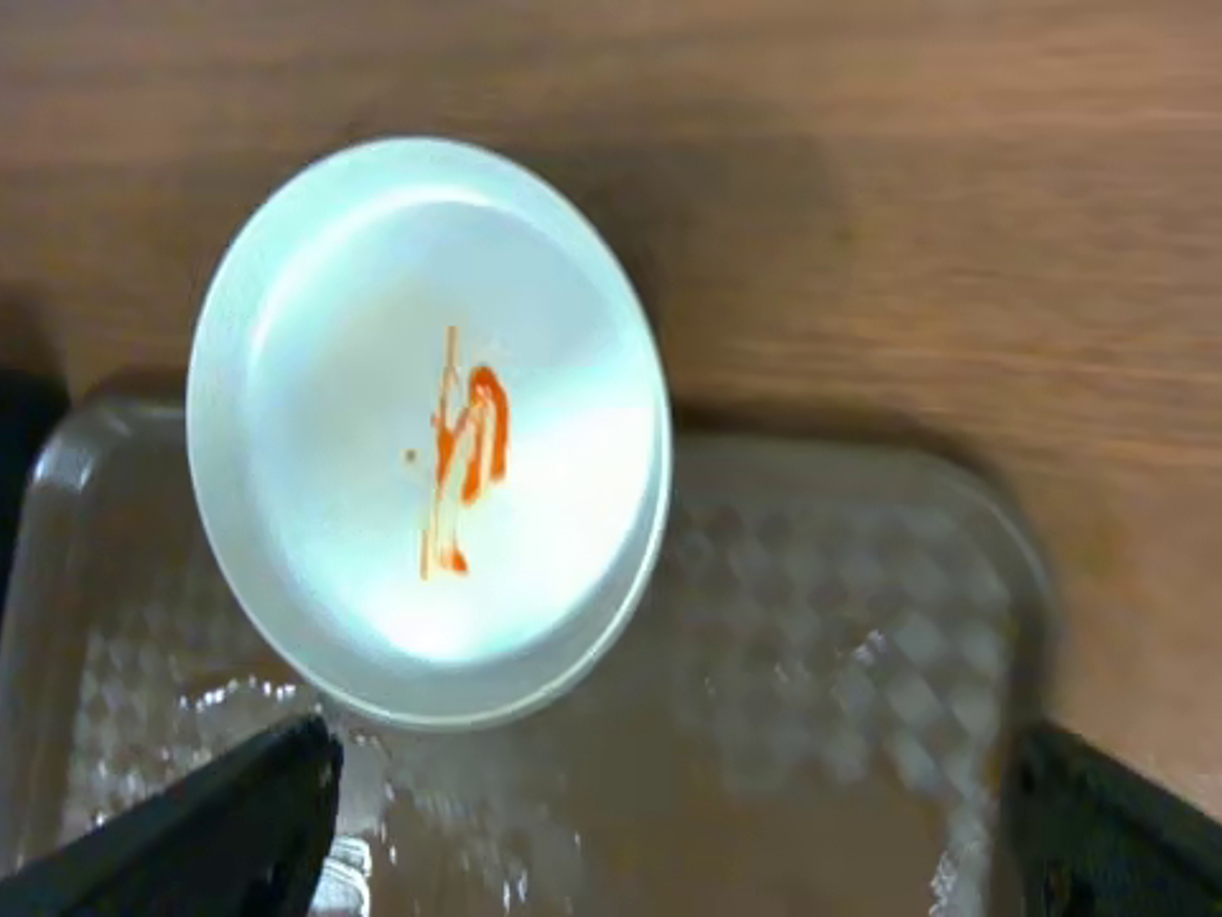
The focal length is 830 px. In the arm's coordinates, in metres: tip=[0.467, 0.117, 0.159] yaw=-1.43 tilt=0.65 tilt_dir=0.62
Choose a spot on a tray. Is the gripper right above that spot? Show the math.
Tray: pixel (879, 663)
Where the gripper would land: (847, 646)
Offset right in the image ≈ 0.009 m
Offset up in the image ≈ -0.005 m
Image right, in the arm's axes = (cos(yaw), sin(yaw)) = (cos(-1.43), sin(-1.43)) = (0.140, -0.990)
Image up, in the arm's axes = (-sin(yaw), cos(yaw)) = (0.990, 0.140)
Move = offset right × image right + offset up × image up = 0.009 × (0.140, -0.990) + (-0.005) × (0.990, 0.140) = (-0.004, -0.010) m
Goal = tip + move = (0.467, 0.117) + (-0.004, -0.010) = (0.463, 0.107) m
Distance to move = √((-0.004)² + (-0.010)²) = 0.011 m
Lined up (within 0.02 m)? 0.011 < 0.02, so yes
